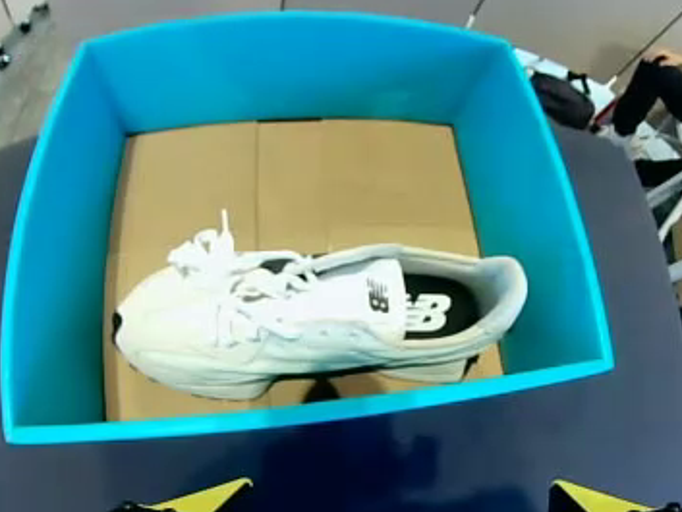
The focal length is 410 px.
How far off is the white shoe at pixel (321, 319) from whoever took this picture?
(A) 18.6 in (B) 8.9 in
B
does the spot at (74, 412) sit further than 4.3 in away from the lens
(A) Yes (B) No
A
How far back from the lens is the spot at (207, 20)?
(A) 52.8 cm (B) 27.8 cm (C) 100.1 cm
B
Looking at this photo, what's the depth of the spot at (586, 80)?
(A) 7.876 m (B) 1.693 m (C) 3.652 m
B
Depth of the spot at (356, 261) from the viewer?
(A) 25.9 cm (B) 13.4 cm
A
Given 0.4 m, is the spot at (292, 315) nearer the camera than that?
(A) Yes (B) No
A
